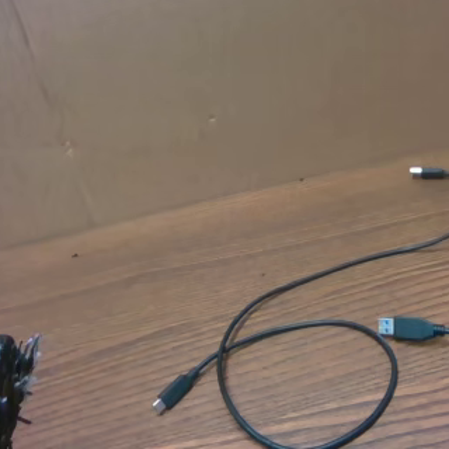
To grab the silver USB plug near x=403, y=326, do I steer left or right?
right
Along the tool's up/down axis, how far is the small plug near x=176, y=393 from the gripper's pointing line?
down by 19.8cm
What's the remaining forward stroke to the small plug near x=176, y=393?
about 16.8cm
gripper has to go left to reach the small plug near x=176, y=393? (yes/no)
yes
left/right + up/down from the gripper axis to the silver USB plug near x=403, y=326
right by 10.8cm; down by 16.1cm
